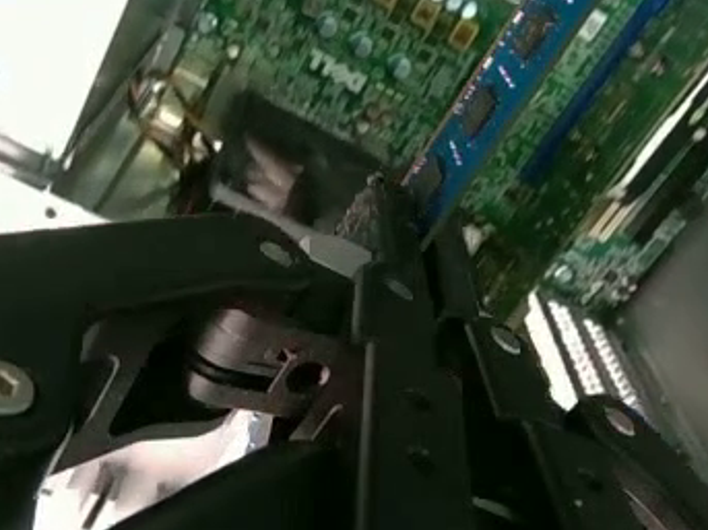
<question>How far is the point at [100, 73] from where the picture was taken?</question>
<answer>Depth: 21.6 cm.</answer>
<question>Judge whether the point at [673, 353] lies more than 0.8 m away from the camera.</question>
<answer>Nope</answer>
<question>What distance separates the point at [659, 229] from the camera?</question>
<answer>It's about 39.0 cm away.</answer>
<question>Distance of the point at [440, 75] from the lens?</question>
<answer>The depth is 35.5 cm.</answer>
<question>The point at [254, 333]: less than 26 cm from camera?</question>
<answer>Yep</answer>
